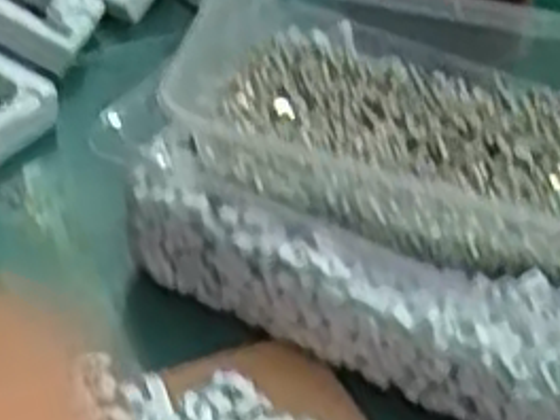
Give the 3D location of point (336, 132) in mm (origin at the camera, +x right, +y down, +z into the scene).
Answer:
(19, -27, 432)

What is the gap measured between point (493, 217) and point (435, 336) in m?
0.042

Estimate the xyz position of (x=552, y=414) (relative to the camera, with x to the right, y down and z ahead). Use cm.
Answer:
(7.8, 5.9, 36.7)

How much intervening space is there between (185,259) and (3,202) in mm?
100

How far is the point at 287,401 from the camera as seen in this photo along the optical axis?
400mm

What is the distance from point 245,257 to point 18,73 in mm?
165

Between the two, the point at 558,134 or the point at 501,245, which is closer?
the point at 501,245

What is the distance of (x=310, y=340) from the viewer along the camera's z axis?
40.6cm

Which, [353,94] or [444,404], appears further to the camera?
[353,94]

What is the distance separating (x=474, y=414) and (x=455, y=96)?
0.116m

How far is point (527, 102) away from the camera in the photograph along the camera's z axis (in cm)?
44.2

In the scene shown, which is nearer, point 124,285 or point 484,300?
point 484,300

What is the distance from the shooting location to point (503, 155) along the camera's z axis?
429mm

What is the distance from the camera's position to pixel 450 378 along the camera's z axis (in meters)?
0.385

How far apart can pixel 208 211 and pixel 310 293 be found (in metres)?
0.042

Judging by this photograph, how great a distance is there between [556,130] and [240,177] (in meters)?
0.114

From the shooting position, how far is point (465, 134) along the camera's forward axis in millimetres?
433

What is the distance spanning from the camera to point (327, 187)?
1.285 ft

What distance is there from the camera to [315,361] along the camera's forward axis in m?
0.411

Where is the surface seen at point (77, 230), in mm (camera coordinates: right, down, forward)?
(-75, 7, 455)

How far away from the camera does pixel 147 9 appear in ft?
1.833
